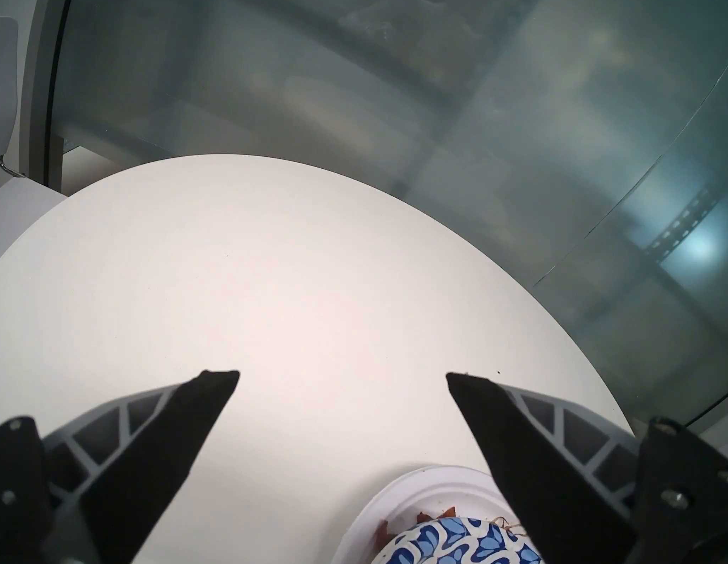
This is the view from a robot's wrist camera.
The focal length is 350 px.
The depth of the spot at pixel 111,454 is 0.06 m.
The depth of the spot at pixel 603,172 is 0.75 m.
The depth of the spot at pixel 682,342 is 1.07 m.
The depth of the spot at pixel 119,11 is 0.58 m.
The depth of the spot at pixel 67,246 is 0.26 m.
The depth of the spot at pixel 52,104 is 0.69 m.
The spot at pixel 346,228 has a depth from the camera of 0.52 m.
